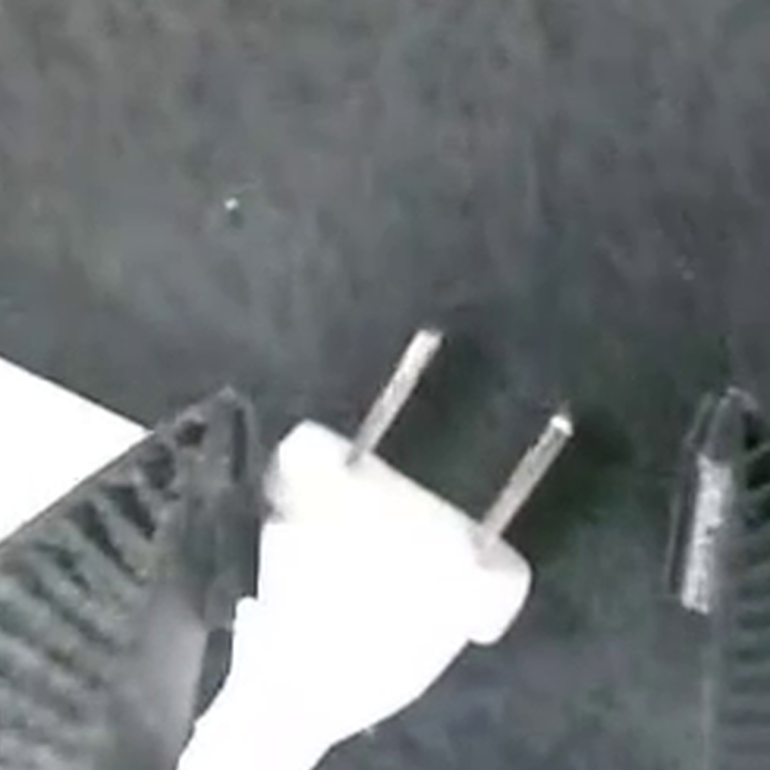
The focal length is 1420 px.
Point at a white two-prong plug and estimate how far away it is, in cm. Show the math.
Location: (385, 579)
Endpoints: (260, 577), (479, 644)
Apparent size = sqrt((479 - 260)^2 + (644 - 577)^2) = 229 px
True size ≈ 2.1 cm
Distance from the camera = focal length * true size / apparent size = 1420 * 2.1 / 229 = 13.0 cm
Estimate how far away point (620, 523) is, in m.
0.12
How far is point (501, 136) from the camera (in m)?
0.12
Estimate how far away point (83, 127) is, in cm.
12.7
